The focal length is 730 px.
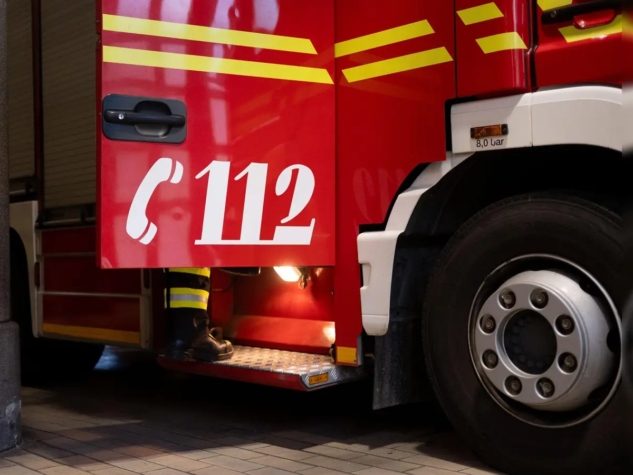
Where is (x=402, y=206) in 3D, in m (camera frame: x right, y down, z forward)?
(0.37, -0.13, 3.16)

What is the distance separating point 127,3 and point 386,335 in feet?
5.87

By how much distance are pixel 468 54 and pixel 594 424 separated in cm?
146

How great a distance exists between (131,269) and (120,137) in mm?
1680

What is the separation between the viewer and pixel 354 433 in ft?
12.1

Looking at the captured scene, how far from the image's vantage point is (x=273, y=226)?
3361 millimetres

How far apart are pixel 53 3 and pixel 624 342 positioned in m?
4.24

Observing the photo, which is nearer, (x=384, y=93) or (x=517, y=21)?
(x=517, y=21)

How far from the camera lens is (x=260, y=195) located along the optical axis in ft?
10.9

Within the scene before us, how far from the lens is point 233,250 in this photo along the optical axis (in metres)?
3.27

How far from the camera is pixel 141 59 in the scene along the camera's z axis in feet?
9.98

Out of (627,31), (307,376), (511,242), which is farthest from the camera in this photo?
(307,376)

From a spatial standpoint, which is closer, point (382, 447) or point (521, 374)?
point (521, 374)

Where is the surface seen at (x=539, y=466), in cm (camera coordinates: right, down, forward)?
(78, 80, 262)

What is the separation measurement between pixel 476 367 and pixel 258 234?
3.71 ft

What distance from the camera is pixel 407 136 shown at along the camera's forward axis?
126 inches

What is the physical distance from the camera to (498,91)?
9.31ft

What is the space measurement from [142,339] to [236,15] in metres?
2.05

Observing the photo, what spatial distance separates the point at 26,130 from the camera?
527cm

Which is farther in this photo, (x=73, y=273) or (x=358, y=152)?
(x=73, y=273)

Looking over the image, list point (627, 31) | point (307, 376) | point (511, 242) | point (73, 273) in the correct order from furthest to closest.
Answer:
point (73, 273) → point (307, 376) → point (511, 242) → point (627, 31)

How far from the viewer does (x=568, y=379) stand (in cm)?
252

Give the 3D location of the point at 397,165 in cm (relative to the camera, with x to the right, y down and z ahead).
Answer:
(35, -31, 323)
